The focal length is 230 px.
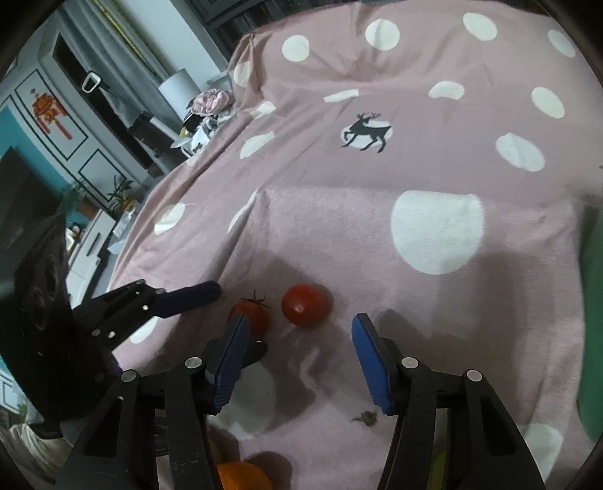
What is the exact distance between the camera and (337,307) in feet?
0.517

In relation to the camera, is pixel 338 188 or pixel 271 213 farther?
pixel 271 213

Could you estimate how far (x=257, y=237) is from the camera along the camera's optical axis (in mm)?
207

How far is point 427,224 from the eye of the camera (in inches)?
5.53

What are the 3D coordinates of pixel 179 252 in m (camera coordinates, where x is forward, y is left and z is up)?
(0.279, 0.159, 0.007)

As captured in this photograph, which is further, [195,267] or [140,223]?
[140,223]

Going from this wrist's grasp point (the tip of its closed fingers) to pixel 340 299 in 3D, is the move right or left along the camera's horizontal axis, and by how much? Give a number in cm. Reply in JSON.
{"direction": "right", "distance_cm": 2.7}

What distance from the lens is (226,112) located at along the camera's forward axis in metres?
0.550

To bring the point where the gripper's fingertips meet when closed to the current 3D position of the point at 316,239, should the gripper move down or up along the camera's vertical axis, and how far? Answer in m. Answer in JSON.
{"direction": "up", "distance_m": 0.051}

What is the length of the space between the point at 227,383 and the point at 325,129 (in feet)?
1.058

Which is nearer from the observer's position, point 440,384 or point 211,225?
point 440,384

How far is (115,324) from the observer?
11.2 cm

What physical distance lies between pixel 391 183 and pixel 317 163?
0.089 m

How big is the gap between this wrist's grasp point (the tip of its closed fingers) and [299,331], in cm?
3.5

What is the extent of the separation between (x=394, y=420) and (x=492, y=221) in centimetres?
14.0

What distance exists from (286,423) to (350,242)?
0.138m

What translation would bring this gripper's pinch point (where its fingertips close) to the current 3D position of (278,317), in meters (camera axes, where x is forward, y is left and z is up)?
(0.043, 0.017, -0.009)

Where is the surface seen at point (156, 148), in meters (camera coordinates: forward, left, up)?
(1.029, 0.812, 0.621)

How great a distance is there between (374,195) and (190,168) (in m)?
0.376

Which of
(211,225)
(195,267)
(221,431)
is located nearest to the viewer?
(221,431)

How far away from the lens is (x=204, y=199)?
0.322 m

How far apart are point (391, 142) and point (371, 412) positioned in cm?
26.3

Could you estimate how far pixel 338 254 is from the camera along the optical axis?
0.173m

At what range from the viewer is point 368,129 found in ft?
0.861

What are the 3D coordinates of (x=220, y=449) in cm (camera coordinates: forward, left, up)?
(12.5, 6.0, -14.6)

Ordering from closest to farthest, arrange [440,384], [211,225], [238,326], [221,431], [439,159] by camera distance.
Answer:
[440,384] → [238,326] → [221,431] → [439,159] → [211,225]

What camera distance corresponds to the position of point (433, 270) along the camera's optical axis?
13.7 centimetres
